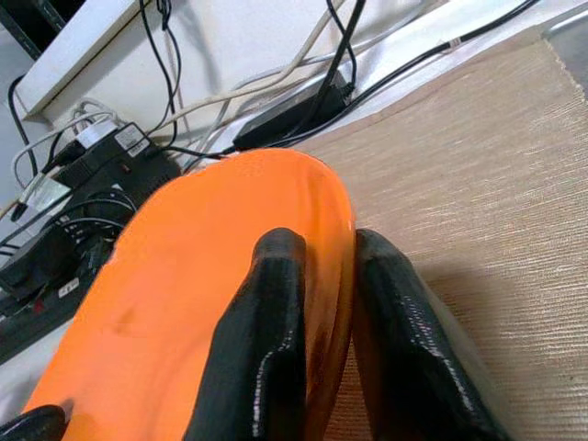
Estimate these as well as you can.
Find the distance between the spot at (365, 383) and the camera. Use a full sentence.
From the lens, the spot at (365, 383) is about 73 mm away.
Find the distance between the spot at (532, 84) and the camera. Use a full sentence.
From the lens, the spot at (532, 84) is about 203 mm away.
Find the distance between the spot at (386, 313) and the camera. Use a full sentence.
From the lens, the spot at (386, 313) is about 66 mm away.
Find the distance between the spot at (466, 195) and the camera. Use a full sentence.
From the lens, the spot at (466, 195) is about 168 mm away.
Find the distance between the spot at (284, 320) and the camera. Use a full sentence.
From the lens, the spot at (284, 320) is about 63 mm away.
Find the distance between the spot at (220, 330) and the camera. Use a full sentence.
From the lens, the spot at (220, 330) is about 66 mm away.
